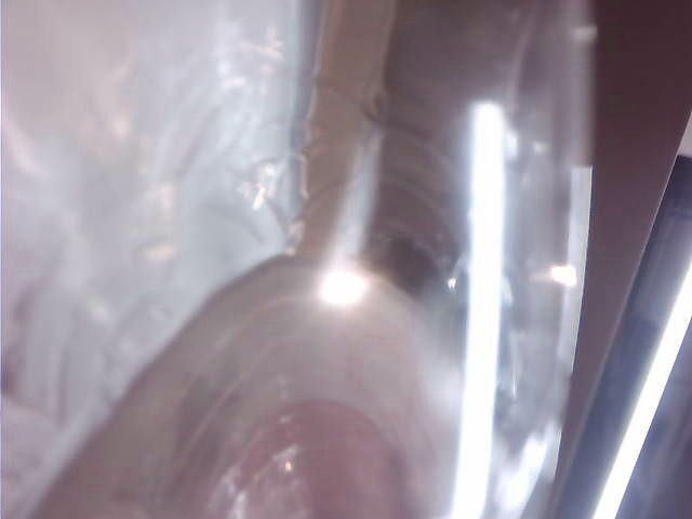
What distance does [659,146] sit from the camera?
1.550 ft

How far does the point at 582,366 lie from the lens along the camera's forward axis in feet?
1.68

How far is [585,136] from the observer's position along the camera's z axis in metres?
0.48

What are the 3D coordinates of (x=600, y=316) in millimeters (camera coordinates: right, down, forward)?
(253, 59, 503)

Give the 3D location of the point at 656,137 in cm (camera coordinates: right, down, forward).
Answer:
(29.1, -11.5, 47.2)

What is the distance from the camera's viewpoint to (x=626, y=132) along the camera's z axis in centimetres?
47.6

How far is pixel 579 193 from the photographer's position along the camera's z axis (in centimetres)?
49.1

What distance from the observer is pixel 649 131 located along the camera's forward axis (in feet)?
1.55

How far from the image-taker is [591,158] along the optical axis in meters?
0.49

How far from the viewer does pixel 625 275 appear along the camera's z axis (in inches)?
19.42

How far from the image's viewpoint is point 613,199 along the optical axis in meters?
0.49

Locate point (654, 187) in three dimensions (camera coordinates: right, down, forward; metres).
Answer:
(0.293, -0.068, 0.478)
